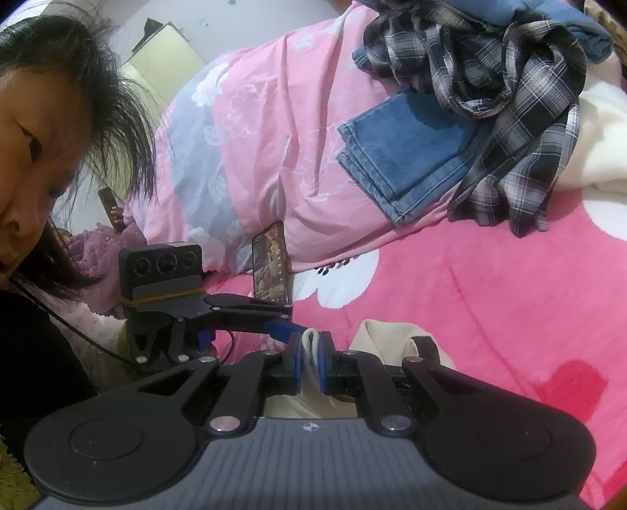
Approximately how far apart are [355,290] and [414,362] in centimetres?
25.1

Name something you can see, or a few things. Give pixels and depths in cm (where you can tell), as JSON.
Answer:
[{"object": "crumpled plaid shirt", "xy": [510, 98], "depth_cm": 19.0}, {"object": "pale pink quilt", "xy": [255, 137], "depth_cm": 46.0}, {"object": "cream garment", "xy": [312, 345]}, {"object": "phone", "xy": [270, 263], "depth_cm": 48.1}]

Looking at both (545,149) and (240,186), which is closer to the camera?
(545,149)

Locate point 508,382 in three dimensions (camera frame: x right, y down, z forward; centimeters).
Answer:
(14.0, 8.0, 16.1)

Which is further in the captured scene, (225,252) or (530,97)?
(225,252)

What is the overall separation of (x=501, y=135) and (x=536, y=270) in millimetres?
132

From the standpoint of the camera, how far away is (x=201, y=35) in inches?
60.99

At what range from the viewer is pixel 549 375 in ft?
0.462

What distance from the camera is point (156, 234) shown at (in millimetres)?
635

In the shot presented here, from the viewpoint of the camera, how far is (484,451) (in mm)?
40

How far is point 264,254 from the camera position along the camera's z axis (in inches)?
19.76

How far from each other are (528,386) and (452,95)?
256mm

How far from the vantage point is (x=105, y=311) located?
0.759m

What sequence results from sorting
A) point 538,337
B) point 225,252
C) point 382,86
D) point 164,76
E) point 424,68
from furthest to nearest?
1. point 164,76
2. point 225,252
3. point 382,86
4. point 424,68
5. point 538,337

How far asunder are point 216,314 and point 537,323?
10.54 inches

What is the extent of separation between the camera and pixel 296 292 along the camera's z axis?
0.434 metres

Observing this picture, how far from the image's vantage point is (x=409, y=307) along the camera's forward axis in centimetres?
26.9

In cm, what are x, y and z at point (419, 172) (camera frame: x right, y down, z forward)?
(12.9, -11.5, 31.8)
